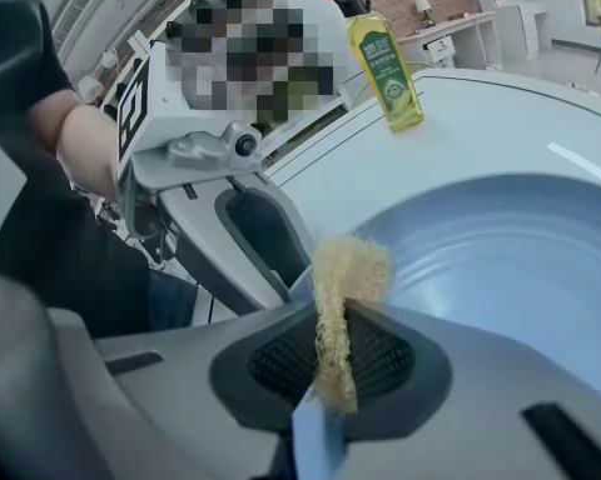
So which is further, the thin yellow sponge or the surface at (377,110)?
The surface at (377,110).
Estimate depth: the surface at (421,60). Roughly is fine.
1.02 m.
